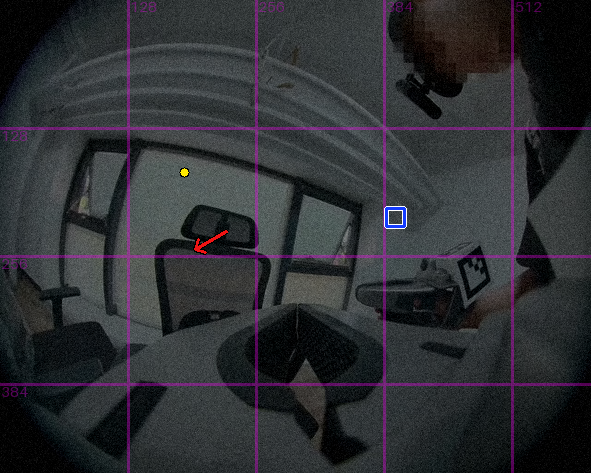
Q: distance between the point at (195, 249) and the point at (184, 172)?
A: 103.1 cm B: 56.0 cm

A

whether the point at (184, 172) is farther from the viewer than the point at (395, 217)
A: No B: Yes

A

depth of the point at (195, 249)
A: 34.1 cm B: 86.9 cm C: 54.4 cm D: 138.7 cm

C

